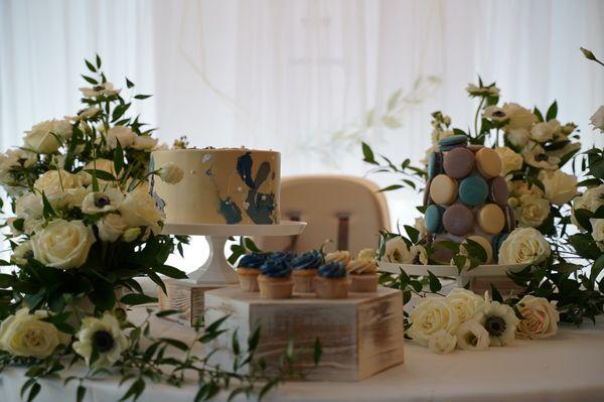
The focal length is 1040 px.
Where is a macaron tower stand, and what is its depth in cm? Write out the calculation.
Pixel: (464, 210)
Endpoints: (458, 284), (466, 137)
Apparent size = sqrt((466 - 458)^2 + (284 - 137)^2) = 147 px
Real size: about 23.5 cm
Distance from the camera = focal length * real size / apparent size = 1040 * 23.5 / 147 = 166.3 cm
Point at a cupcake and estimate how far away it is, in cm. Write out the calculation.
Pixel: (276, 278)
Endpoints: (274, 298), (278, 257)
Apparent size = sqrt((278 - 274)^2 + (298 - 257)^2) = 41 px
Real size: about 5.2 cm
Distance from the camera = focal length * real size / apparent size = 1040 * 5.2 / 41 = 131.9 cm
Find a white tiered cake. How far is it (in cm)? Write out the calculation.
Pixel: (220, 185)
Endpoints: (153, 182), (279, 188)
Apparent size = sqrt((279 - 153)^2 + (188 - 182)^2) = 126 px
Real size: about 19.5 cm
Distance from the camera = focal length * real size / apparent size = 1040 * 19.5 / 126 = 161.0 cm
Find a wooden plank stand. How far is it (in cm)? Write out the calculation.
Pixel: (306, 320)
Endpoints: (205, 320), (403, 339)
Apparent size = sqrt((403 - 205)^2 + (339 - 320)^2) = 199 px
Real size: about 24.4 cm
Distance from the camera = focal length * real size / apparent size = 1040 * 24.4 / 199 = 127.5 cm
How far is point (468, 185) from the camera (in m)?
1.649
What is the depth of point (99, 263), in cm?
141.8
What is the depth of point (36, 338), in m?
1.316
